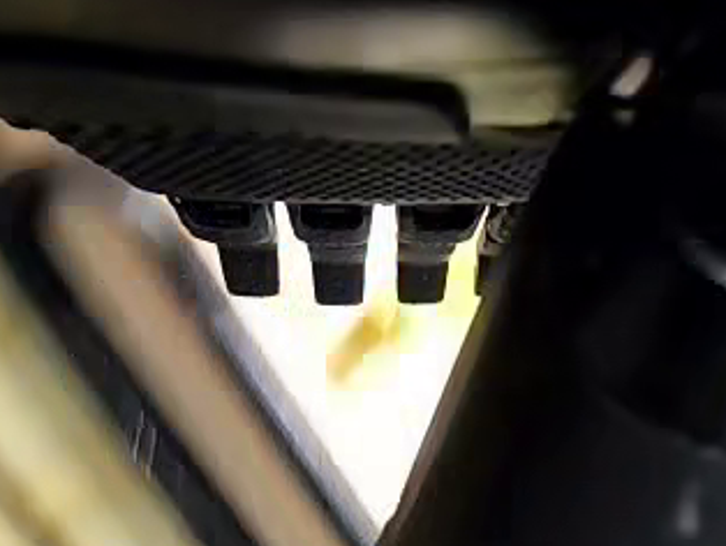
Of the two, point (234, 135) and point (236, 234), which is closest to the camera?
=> point (234, 135)
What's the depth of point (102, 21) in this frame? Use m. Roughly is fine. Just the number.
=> 0.06
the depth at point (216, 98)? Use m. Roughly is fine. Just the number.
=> 0.07
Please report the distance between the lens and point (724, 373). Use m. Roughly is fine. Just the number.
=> 0.05
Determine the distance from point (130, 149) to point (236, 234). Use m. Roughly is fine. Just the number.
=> 0.06
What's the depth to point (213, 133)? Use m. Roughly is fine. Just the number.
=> 0.07
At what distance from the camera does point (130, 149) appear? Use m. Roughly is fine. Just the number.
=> 0.09
